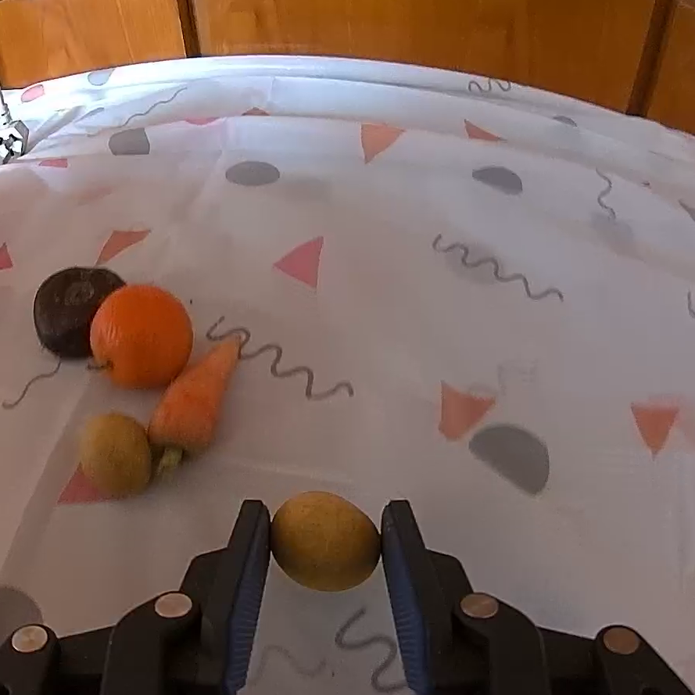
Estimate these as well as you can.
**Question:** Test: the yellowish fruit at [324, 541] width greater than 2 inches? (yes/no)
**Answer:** no

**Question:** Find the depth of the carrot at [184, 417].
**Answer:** 5.8 inches

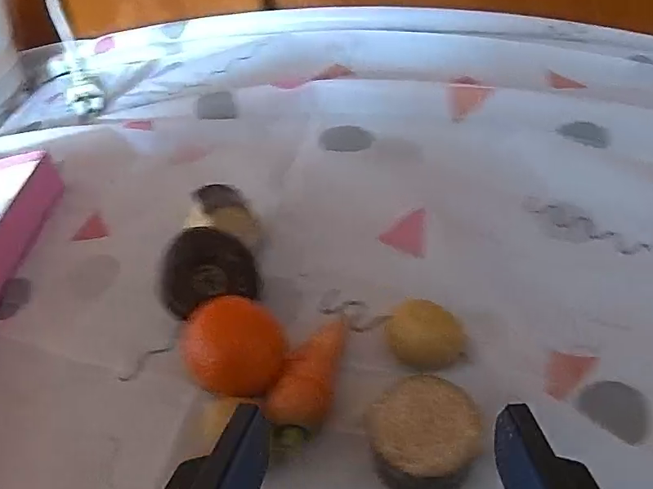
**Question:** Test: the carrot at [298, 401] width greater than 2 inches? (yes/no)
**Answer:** no

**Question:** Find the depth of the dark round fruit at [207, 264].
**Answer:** 7.8 inches

